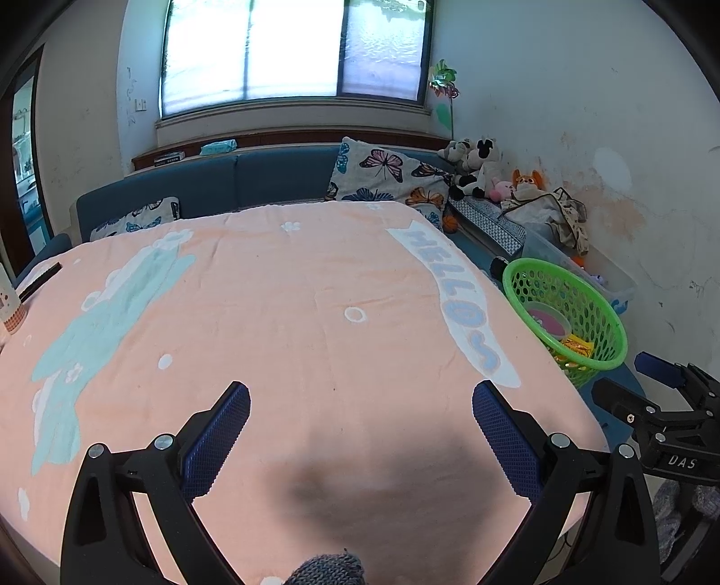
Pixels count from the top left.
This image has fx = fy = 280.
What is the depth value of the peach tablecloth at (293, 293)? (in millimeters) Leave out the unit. 350
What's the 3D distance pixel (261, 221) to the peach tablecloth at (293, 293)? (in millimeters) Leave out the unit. 258
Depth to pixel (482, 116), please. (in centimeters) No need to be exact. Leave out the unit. 119
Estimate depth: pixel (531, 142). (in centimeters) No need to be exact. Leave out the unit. 95
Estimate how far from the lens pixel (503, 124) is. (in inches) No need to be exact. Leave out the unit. 42
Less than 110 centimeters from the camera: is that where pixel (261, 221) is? yep
